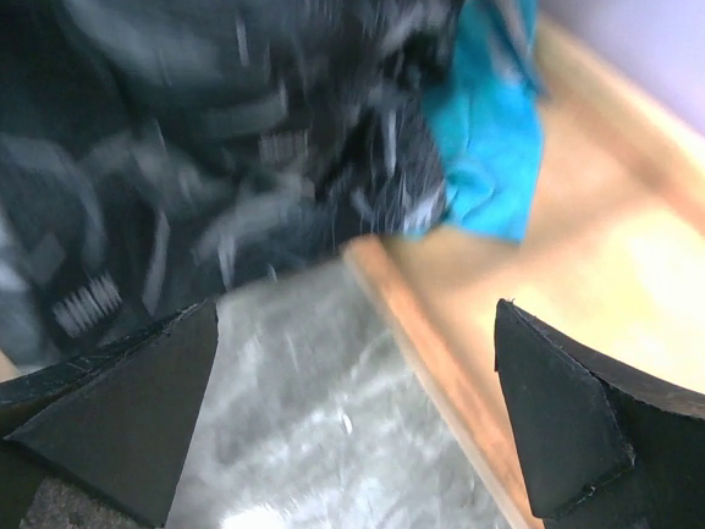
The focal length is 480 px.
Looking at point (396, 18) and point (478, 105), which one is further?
point (478, 105)

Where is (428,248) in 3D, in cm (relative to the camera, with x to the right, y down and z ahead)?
(5.4, -1.1, 34.2)

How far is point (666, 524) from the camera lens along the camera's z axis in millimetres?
65

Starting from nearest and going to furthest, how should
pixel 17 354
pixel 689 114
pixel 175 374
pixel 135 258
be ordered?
pixel 175 374
pixel 17 354
pixel 135 258
pixel 689 114

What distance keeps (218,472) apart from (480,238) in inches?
9.05

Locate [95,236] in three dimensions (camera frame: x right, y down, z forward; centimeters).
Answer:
(-9.6, -1.1, 18.3)

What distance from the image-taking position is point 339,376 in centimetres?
31.1

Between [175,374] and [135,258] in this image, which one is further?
[135,258]

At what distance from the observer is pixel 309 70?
194 millimetres

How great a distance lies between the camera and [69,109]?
175 mm

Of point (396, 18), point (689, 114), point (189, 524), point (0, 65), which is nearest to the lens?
point (0, 65)

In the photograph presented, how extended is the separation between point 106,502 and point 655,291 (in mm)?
331

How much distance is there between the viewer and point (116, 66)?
0.533 ft

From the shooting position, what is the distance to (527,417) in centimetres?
11.6

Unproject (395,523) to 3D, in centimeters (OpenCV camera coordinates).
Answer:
(2.4, 14.5, 26.8)

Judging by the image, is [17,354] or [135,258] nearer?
[17,354]

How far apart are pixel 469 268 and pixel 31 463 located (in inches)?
11.51

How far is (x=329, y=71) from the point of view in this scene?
21.3cm

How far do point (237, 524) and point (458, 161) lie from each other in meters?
0.26

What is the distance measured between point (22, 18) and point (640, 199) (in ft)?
1.21

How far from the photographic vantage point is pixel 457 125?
1.235 feet

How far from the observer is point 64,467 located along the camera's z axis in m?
0.08

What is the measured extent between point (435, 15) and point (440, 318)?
189 mm
